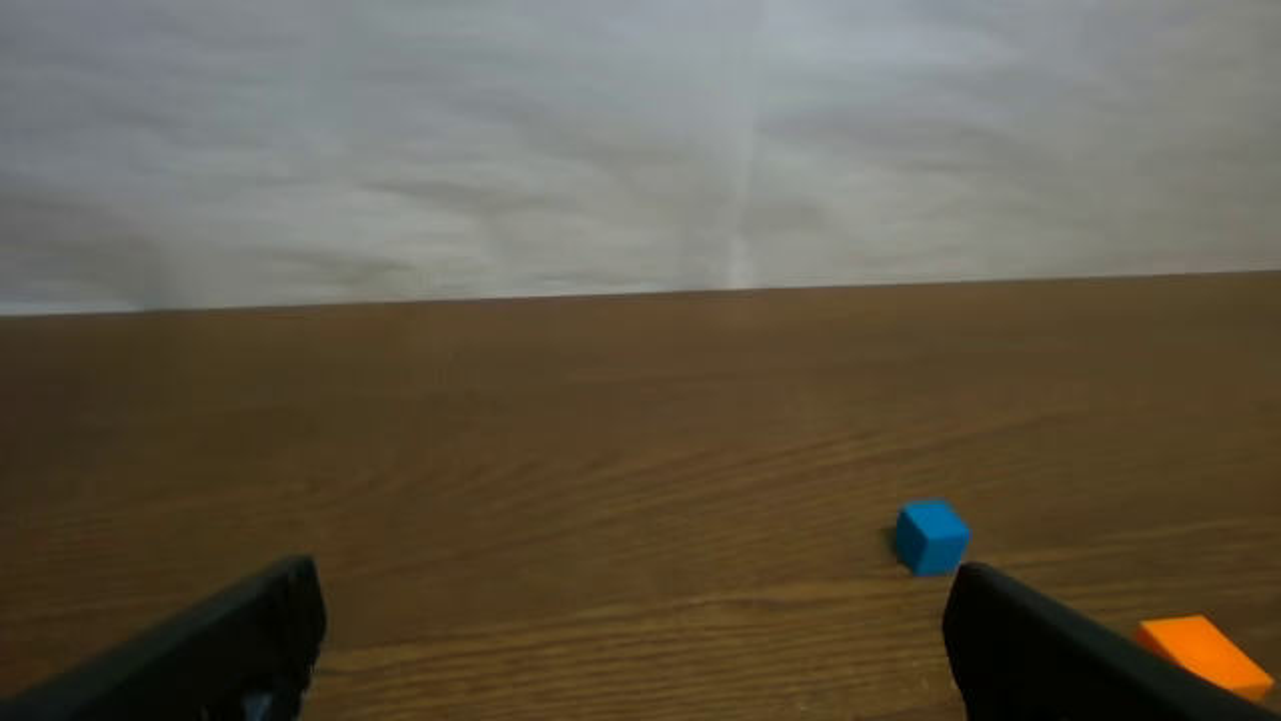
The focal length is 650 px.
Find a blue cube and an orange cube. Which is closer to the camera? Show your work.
Blue cube: pixel (931, 539), depth ≈ 33.4 cm
Orange cube: pixel (1207, 651), depth ≈ 22.7 cm
Depths: 22.7 < 33.4
Closer to the camera: orange cube
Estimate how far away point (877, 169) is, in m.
0.657
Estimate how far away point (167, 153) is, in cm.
52.1
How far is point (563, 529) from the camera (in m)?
0.363
